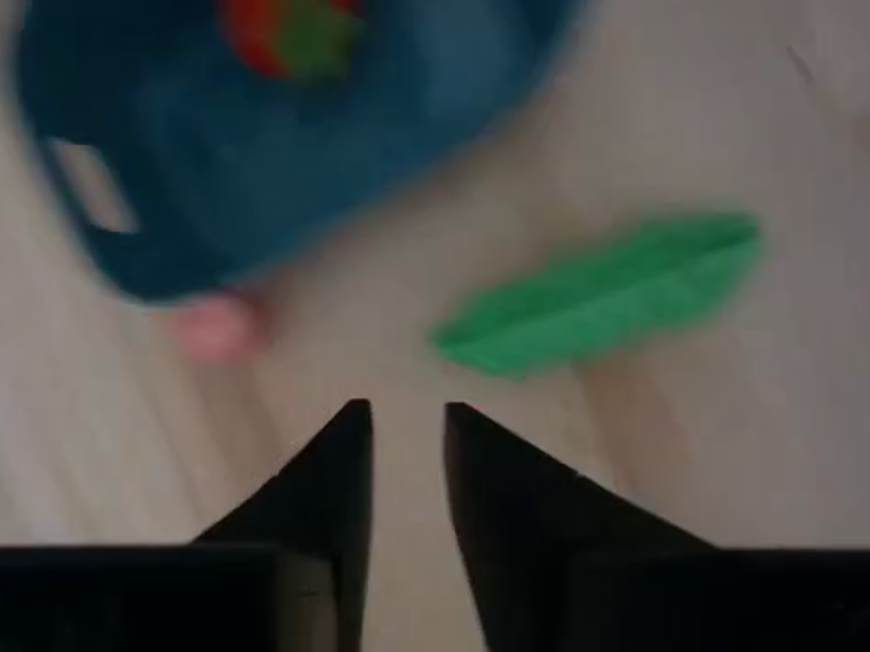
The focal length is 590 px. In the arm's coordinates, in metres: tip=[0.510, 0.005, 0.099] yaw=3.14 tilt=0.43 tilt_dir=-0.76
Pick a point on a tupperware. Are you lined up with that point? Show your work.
Tupperware: at (298, 163)
Where the gripper would land: (475, 373)
Gap right in the picture: about -0.063 m
Gap up in the picture: about 0.074 m
Picture right, in the arm's axes = (cos(yaw), sin(yaw)) = (cos(3.14), sin(3.14)) = (-1.000, 0.002)
Picture up, in the arm's axes = (-sin(yaw), cos(yaw)) = (-0.002, -1.000)
Move = gap right * picture right + gap up * picture up = -0.063 * (-1.000, 0.002) + 0.074 * (-0.002, -1.000) = (0.063, -0.074) m
Goal = tip + move = (0.510, 0.005) + (0.063, -0.074) = (0.573, -0.069) m
Length of the move = sqrt(0.063^2 + (-0.074)^2) = 0.097 m
Lined up (within 0.02 m)? 0.097 >= 0.02, so no
